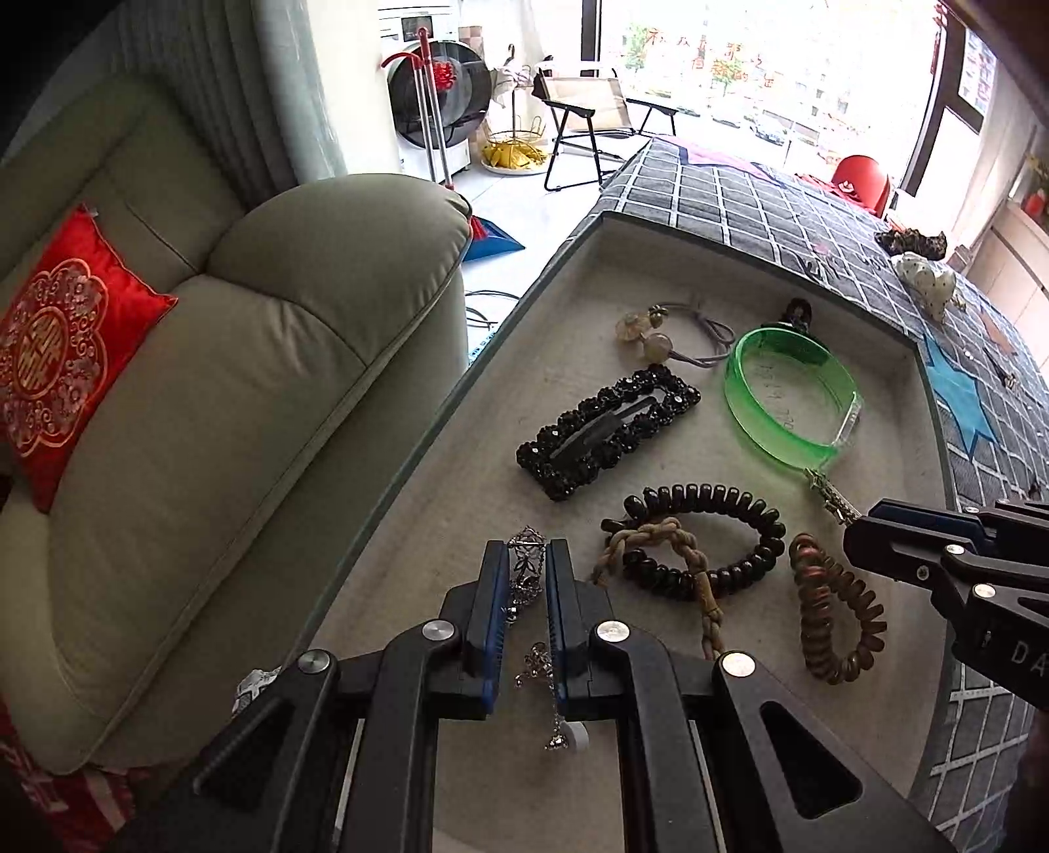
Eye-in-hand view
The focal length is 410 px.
The estimated width of the black beaded clip seen at [591, 436] is 2.6 centimetres.
Checking the shallow beige felt-lined tray seen at [508, 794] against the black beaded clip seen at [591, 436], the one with less depth is the shallow beige felt-lined tray.
